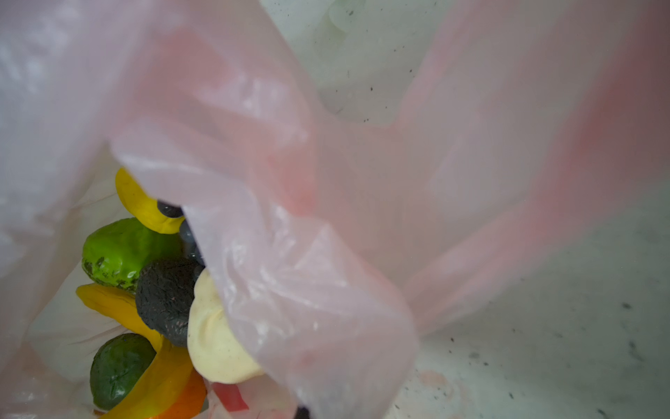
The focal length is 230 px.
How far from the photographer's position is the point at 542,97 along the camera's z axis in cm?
11.4

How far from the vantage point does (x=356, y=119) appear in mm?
164

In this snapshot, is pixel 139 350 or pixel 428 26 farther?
pixel 139 350

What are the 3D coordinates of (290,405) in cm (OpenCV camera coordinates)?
(-2.6, 11.7, 16.0)

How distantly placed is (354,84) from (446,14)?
0.211ft

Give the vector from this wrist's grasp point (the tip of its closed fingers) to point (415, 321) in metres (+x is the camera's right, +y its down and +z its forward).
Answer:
(0.049, 0.000, 0.034)

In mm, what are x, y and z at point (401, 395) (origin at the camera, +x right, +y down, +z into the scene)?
(40, 88, 128)

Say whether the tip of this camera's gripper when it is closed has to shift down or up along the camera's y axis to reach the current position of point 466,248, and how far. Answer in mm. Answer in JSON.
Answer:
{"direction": "up", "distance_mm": 38}

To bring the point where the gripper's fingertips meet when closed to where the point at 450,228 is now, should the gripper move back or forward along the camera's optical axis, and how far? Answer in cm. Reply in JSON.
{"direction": "forward", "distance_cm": 3.2}

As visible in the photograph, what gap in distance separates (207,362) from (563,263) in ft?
0.589

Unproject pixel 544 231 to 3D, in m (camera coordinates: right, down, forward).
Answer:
(0.099, 0.004, 0.107)

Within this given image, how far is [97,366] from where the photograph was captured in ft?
0.645

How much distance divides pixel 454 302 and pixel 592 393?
5.5cm

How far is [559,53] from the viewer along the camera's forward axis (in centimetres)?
11.3

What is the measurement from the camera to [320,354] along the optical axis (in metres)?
0.091

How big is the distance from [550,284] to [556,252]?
1.4 centimetres

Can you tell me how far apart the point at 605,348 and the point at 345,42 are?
0.218 metres

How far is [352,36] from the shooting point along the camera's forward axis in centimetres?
17.6

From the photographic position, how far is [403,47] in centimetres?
15.4

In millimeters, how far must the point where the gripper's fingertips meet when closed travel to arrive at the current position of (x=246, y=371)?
59

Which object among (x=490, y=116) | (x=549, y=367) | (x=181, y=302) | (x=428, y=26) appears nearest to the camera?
(x=549, y=367)

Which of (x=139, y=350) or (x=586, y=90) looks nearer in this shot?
(x=586, y=90)

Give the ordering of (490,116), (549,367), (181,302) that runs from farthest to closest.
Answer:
(181,302) > (490,116) > (549,367)

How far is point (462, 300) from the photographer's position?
0.391ft

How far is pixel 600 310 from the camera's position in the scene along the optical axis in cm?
9.5

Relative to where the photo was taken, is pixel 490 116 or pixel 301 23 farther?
pixel 301 23
